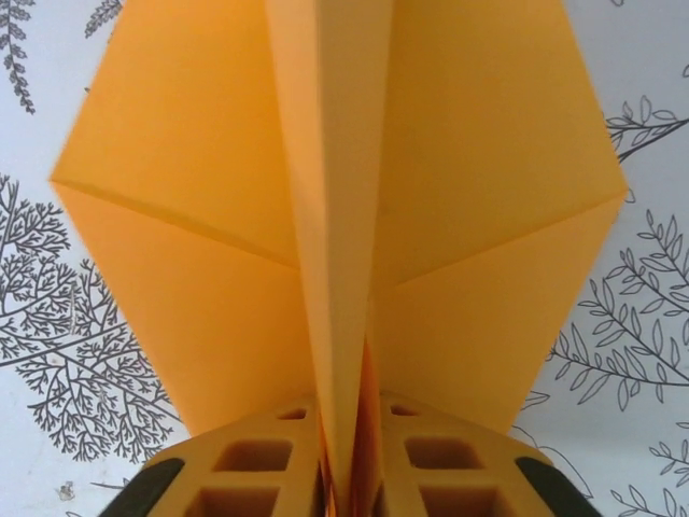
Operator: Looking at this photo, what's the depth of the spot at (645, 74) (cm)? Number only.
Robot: 8.5
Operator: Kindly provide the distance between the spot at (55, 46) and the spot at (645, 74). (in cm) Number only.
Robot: 12.5
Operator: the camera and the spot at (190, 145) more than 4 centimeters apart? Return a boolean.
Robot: true
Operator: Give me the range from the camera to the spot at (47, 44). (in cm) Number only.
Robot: 9.2
